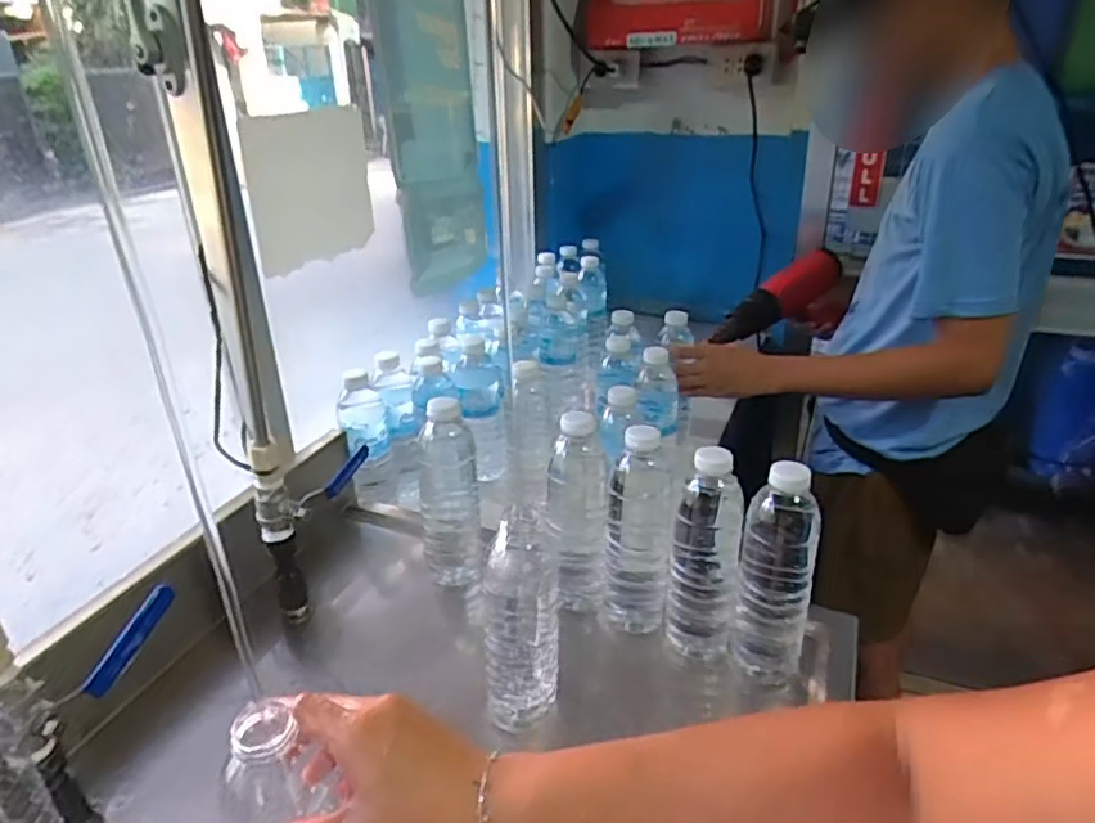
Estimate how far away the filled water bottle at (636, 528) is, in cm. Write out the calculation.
Endpoints: (648, 425), (631, 633)
Actual size ≈ 19.9 cm
Apparent size = √((648 − 631)² + (633 − 425)²) = 209 px
Focal length ≈ 720 px
Depth = focal length × actual size ÷ apparent size = 720 × 19.9 ÷ 209 = 68.6 cm
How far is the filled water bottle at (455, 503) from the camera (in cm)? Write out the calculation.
Endpoints: (444, 396), (455, 587)
Actual size ≈ 19.6 cm
Apparent size = √((455 − 444)² + (587 − 396)²) = 191 px
Depth = focal length × actual size ÷ apparent size = 720 × 19.6 ÷ 191 = 73.9 cm
